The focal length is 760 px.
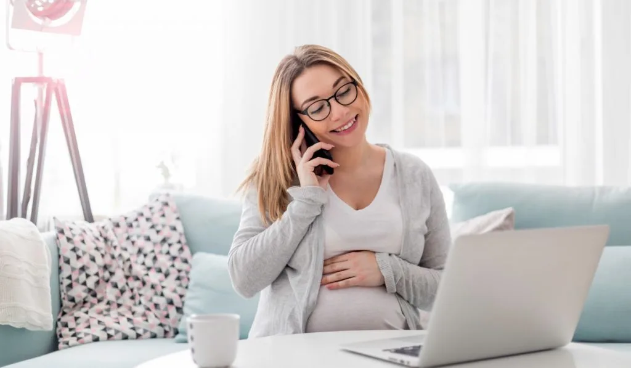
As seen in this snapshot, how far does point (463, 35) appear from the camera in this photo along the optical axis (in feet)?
10.8

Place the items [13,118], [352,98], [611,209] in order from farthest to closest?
[13,118]
[611,209]
[352,98]

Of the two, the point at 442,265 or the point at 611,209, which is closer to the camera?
the point at 442,265

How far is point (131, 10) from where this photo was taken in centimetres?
358

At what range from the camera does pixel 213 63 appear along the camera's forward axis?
3.53 meters

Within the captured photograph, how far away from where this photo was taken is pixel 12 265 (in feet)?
7.47

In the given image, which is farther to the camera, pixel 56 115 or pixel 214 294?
pixel 56 115

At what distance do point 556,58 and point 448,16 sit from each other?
50 centimetres

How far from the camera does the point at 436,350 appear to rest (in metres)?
0.99

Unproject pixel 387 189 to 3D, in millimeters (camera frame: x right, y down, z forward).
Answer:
(168, 13, 1764)

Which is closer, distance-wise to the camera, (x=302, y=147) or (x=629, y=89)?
(x=302, y=147)

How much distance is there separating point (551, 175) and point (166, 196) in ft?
5.32

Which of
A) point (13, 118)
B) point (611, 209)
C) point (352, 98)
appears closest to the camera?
point (352, 98)

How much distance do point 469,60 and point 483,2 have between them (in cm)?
25

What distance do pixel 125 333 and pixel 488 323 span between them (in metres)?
1.72

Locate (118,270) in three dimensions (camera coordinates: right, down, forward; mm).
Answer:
(-685, 299, 2629)

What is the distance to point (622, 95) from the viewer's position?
318 centimetres

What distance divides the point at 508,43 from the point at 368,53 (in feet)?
1.99

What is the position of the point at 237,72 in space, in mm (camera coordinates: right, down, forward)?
(-360, -515, 3502)

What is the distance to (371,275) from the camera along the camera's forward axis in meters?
1.62

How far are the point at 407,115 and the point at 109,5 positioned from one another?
1.50 m

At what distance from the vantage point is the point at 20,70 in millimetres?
3566

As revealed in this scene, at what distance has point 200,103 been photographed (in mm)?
3543
